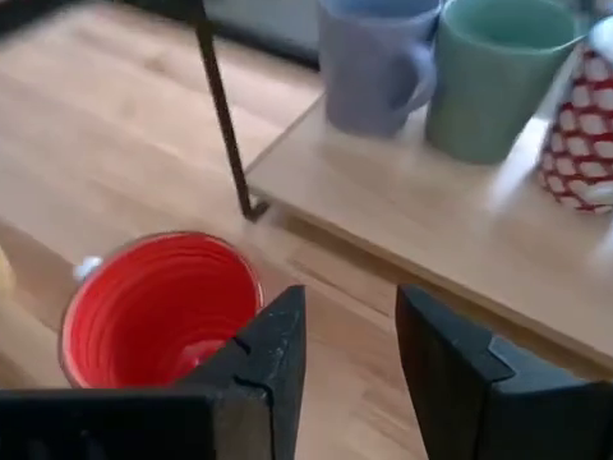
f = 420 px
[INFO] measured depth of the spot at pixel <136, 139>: 42.6cm.
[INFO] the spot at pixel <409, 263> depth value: 27.3cm.
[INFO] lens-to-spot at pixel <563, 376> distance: 6.2cm.
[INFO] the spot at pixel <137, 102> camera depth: 46.7cm.
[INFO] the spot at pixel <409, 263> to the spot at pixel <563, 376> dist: 21.3cm.
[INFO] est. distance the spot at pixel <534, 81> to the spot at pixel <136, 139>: 36.0cm.
